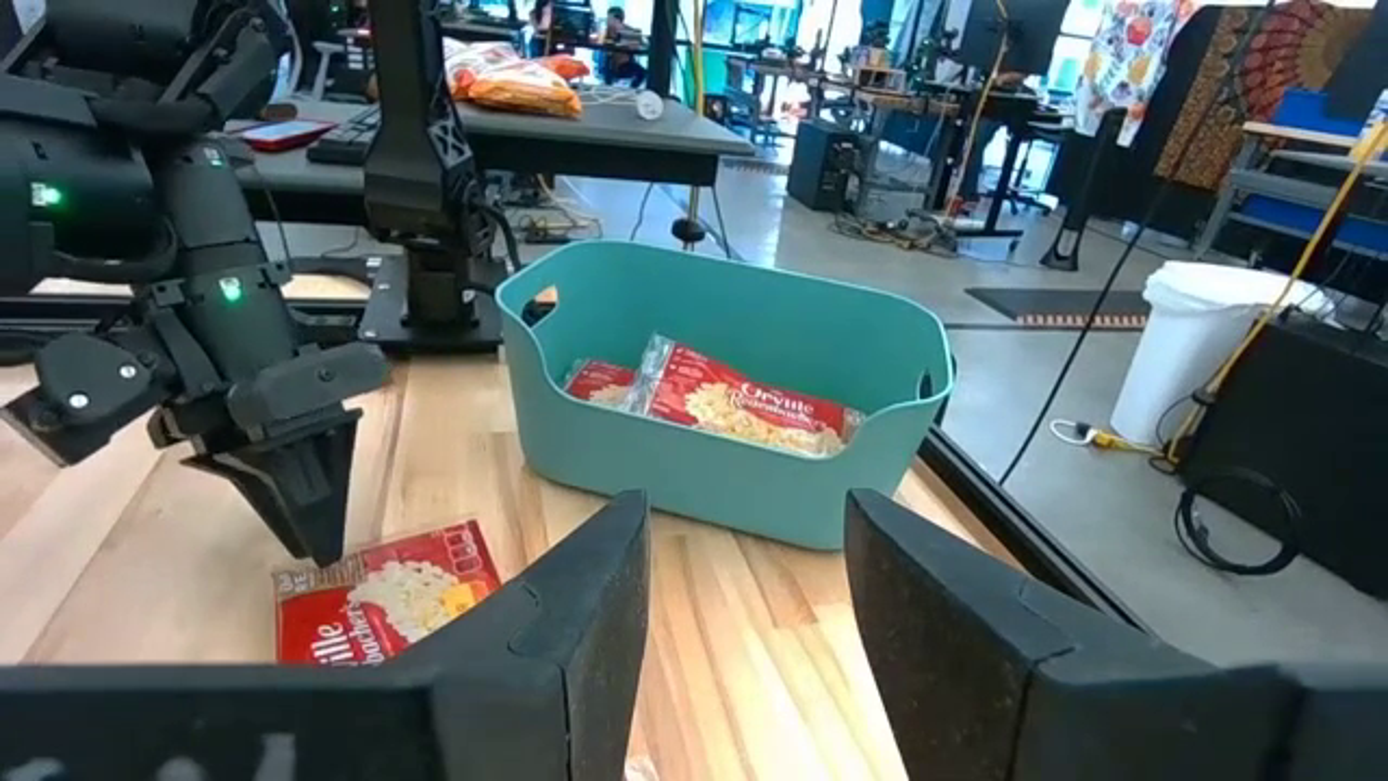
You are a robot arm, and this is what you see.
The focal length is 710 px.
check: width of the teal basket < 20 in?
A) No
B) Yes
B) Yes
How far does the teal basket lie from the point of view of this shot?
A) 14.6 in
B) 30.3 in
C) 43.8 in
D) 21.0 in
D) 21.0 in
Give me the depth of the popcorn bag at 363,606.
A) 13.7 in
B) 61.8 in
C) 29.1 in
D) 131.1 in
A) 13.7 in
